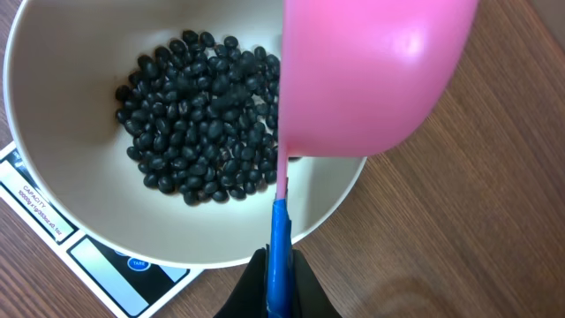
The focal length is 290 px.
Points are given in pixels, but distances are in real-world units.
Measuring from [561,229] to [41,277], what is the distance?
467 mm

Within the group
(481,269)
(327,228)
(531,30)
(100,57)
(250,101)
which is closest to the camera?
(100,57)

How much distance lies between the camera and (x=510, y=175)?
0.280 meters

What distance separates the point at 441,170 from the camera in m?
0.267

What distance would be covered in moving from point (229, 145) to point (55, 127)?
0.091 meters

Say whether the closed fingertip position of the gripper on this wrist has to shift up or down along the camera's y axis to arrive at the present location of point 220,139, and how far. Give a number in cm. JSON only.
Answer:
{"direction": "up", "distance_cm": 4.7}

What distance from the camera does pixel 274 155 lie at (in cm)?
19.6

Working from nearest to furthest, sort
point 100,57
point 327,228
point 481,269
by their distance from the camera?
point 100,57 → point 327,228 → point 481,269

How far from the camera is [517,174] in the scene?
28.2 cm

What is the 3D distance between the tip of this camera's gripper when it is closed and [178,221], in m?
0.092

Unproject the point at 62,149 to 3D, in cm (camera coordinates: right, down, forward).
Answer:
(-10.4, -0.4, 13.5)

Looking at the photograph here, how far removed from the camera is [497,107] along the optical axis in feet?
0.921

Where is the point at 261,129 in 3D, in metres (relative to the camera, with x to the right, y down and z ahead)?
(-0.012, -0.020, 0.195)

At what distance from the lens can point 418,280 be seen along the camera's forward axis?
0.259 m

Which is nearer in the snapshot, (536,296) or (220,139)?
(220,139)

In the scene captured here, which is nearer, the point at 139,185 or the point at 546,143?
the point at 139,185

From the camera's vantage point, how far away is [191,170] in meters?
0.181

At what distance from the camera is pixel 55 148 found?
131mm

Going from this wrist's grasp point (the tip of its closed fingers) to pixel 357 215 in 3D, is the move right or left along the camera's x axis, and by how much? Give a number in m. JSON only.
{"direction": "right", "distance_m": 0.068}

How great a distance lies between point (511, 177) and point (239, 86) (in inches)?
11.01

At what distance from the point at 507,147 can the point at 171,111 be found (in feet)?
1.020

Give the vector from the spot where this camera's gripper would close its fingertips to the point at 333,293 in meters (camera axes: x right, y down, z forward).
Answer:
(0.046, 0.081, 0.149)

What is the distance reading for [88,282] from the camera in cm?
19.8

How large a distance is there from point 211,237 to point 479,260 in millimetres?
261

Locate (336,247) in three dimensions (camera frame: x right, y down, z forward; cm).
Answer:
(4.9, 7.7, 24.6)

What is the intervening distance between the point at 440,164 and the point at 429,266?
0.310 ft

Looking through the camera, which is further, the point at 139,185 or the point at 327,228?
the point at 327,228
